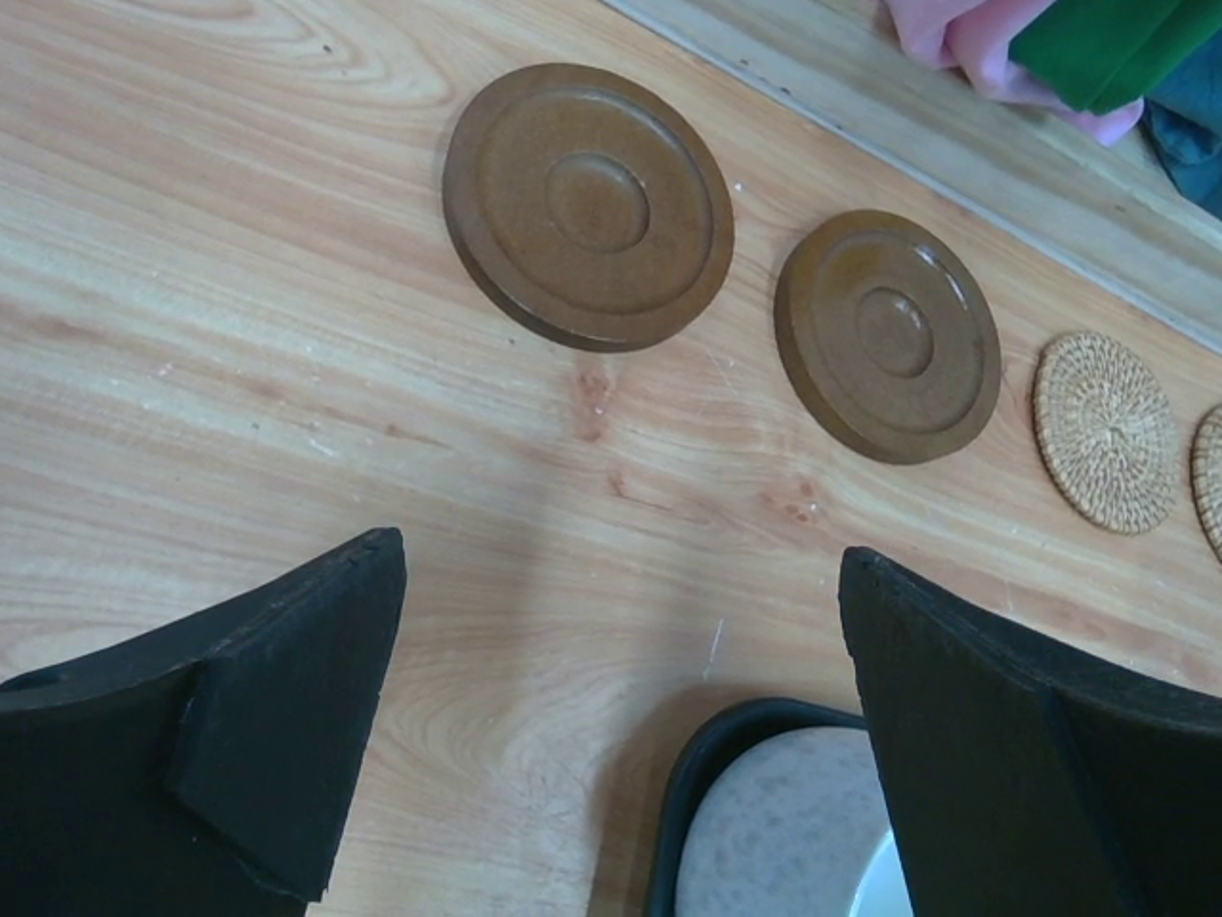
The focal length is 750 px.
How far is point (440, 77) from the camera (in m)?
0.265
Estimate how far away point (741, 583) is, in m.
0.267
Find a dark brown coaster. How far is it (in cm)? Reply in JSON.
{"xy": [587, 199], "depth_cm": 27.1}
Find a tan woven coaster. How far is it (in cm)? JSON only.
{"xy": [1104, 425], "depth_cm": 35.1}
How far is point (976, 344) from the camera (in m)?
0.323
